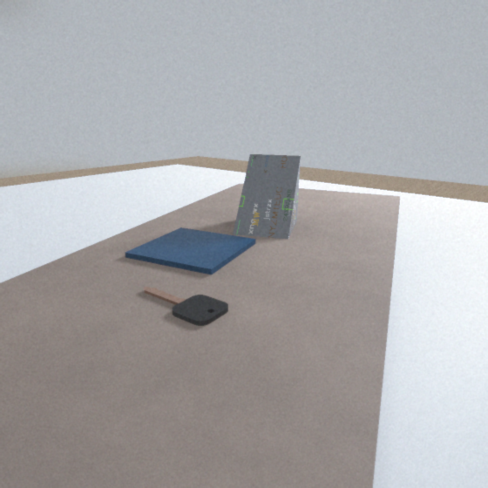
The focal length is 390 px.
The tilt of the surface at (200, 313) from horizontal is 0 deg.
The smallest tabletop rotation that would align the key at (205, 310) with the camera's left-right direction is 36 deg.
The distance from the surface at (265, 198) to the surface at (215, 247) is 8.4 cm.
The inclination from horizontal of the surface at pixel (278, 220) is 46 deg.
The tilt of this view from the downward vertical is 71 deg.
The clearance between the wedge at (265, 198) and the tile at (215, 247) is 1.4 cm.
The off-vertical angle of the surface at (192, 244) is 90 deg.
